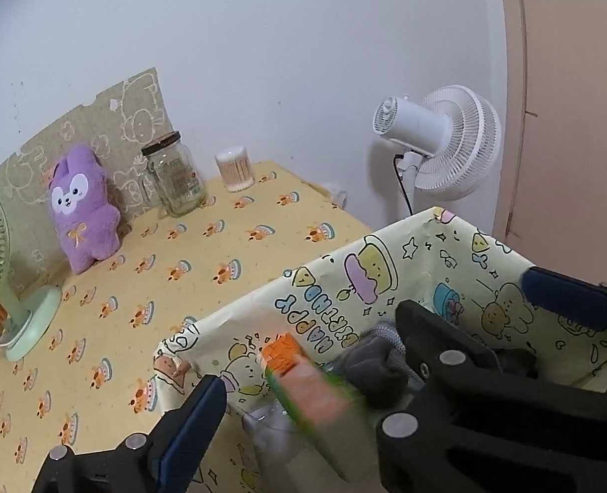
Estimate how far from the lens the spot at pixel (x=220, y=94) is.
approximately 55.7 centimeters

Please determine how far apart the spot at pixel (x=319, y=399) and the spot at pixel (x=220, y=94) are.
approximately 60.6 centimeters

Given the spot at pixel (x=470, y=143) and the spot at pixel (x=269, y=393), return the one farther from the camera.
the spot at pixel (x=470, y=143)

Does the spot at pixel (x=319, y=399) appear closer to the camera than the spot at pixel (x=407, y=388) in this picture? Reply YES or NO.
YES

